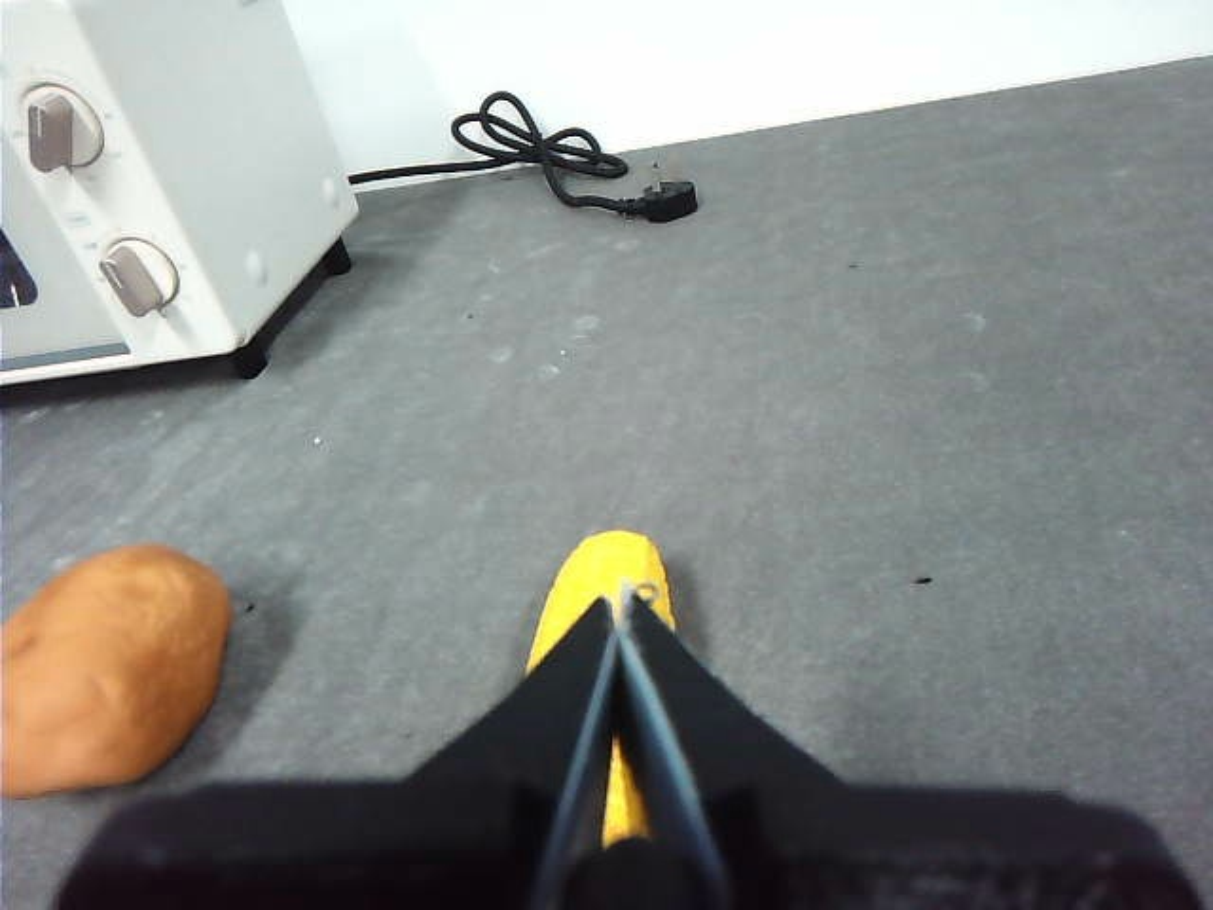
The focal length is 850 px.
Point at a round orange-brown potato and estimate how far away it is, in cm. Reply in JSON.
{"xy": [116, 649], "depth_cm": 25.3}
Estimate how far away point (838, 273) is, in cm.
47.2
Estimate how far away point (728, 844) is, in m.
0.067
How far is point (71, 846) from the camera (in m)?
0.258
